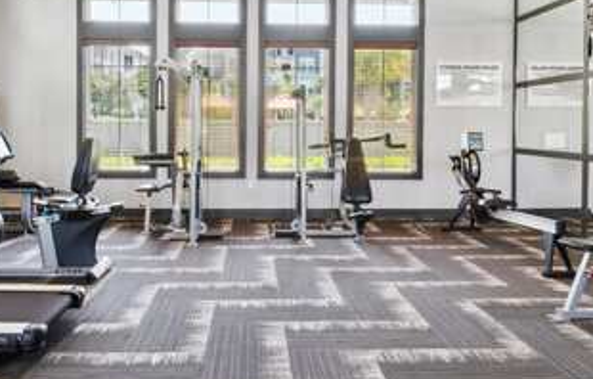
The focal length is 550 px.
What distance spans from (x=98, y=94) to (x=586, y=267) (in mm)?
5914

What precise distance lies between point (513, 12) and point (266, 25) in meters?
3.36

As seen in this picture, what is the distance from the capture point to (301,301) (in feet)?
13.1

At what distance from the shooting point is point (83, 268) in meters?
4.44

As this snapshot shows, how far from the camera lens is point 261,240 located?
6.12 meters

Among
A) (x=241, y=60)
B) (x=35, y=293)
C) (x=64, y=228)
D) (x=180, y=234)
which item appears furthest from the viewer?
(x=241, y=60)

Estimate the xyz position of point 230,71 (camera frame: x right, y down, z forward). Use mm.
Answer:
(-887, -1584, 7183)

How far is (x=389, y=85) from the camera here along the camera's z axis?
291 inches

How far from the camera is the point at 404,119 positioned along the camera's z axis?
748 centimetres

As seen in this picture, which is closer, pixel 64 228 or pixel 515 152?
pixel 64 228

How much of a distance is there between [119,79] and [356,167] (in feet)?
11.0

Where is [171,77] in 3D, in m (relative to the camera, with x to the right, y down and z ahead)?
(-1.67, -1.50, 7.12)

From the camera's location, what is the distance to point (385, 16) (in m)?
7.31

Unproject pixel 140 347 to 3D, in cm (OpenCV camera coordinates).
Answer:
(-87, 85, 313)

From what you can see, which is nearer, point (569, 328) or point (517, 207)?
point (569, 328)

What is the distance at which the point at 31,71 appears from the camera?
6953 mm

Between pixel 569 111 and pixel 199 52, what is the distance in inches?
191

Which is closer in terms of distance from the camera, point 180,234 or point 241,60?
point 180,234

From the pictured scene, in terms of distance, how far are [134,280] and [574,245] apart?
10.6 feet

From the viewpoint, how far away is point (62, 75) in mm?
7002

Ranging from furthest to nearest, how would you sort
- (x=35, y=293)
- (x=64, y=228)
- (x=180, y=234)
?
(x=180, y=234) → (x=64, y=228) → (x=35, y=293)

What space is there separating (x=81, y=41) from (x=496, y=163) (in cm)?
579

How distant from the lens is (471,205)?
6847 millimetres
